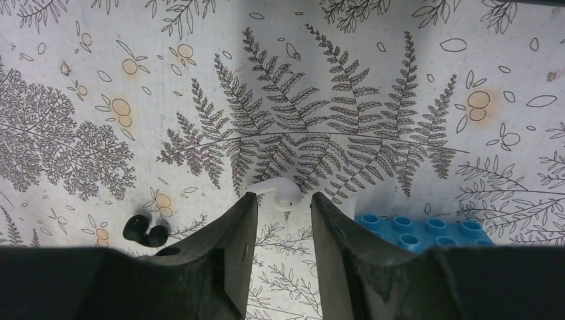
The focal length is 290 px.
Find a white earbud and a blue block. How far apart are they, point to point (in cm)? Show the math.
White earbud: at (287, 197), depth: about 15.9 cm
Blue block: at (414, 235), depth: about 13.4 cm
Difference in the image plane: about 6.1 cm
Depth difference = 15.9 - 13.4 = 2.5 cm
Total distance = sqrt(difference in the image plane^2 + depth difference^2) = sqrt(6.1^2 + 2.5^2) = 6.6 cm
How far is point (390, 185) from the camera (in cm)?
14.8
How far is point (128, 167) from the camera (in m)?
0.174
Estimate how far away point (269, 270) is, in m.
0.183
